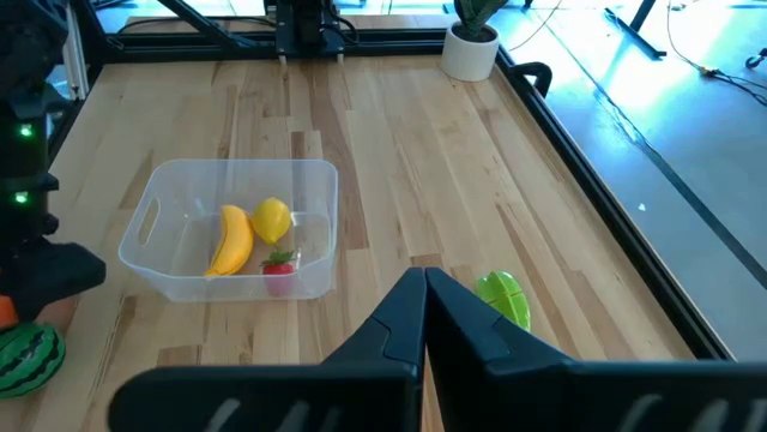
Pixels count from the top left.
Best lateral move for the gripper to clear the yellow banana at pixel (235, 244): right.
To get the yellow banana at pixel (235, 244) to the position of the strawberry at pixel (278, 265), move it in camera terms 46 millimeters to the right, 24 millimeters down and 4 millimeters forward.
